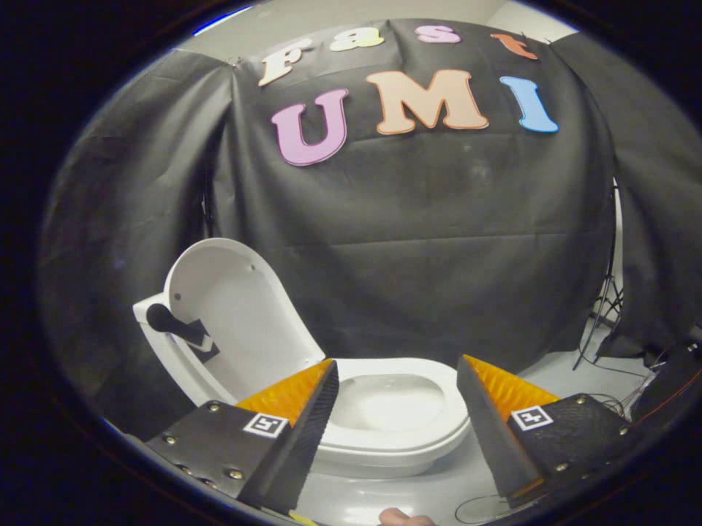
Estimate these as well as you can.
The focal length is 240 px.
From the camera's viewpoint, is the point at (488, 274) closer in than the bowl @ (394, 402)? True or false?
false
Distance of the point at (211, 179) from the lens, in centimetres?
74.5 centimetres
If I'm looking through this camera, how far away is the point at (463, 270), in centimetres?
68.6 centimetres
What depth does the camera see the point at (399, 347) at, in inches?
31.7 inches
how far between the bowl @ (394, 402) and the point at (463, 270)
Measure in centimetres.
48.7 centimetres
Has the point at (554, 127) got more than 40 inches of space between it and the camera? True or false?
false
